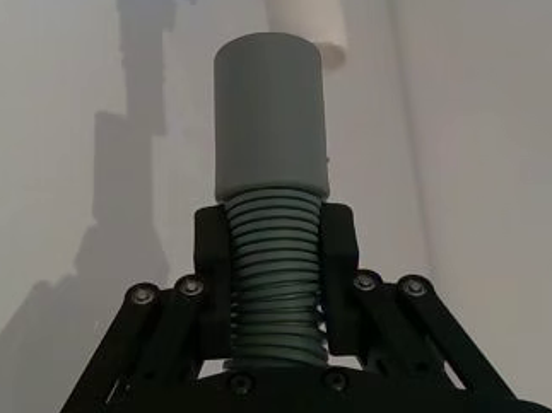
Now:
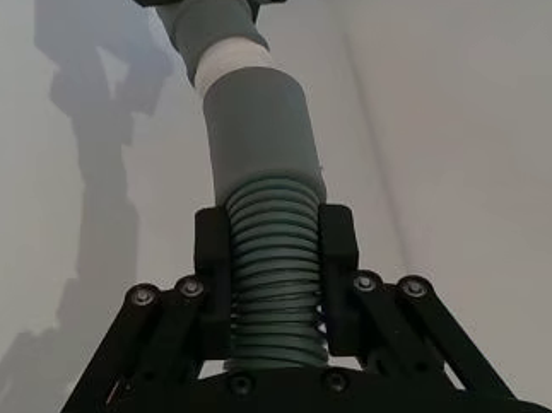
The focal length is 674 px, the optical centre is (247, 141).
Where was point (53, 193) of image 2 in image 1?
[94, 72]
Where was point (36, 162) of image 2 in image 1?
[79, 38]
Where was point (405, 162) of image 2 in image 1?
[431, 93]
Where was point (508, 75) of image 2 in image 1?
[551, 15]
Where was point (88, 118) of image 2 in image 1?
out of view
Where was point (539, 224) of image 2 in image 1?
out of view
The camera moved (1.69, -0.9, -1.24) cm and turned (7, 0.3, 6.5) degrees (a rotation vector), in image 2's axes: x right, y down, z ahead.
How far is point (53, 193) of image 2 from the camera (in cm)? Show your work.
Same point in image 1: (94, 72)
Lens distortion: small
Without the rotation = (94, 72) rotated by (-7, -0.3, -6.5) degrees = (89, 172)
Parallax in x = 89 - 53 = 36 px
Pixels from centre = 89 - 247 = -158 px
Depth = (focal length · move right - pixels from centre · move ahead) / parallax = (674 · 1.69 - (-158) · (-1.24)) / 36 = (1139.06 - 195.92) / 36 = 943.14 / 36 = 26.2 cm
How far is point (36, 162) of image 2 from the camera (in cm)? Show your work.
Same point in image 1: (79, 38)
Lens distortion: small
Without the rotation = (79, 38) rotated by (-7, -0.3, -6.5) degrees = (71, 141)
Parallax in x = 71 - 36 = 35 px
Pixels from centre = 71 - 247 = -176 px
Depth = (focal length · move right - pixels from centre · move ahead) / parallax = (674 · 1.69 - (-176) · (-1.24)) / 35 = (1139.06 - 218.24) / 35 = 920.82 / 35 = 26.3 cm
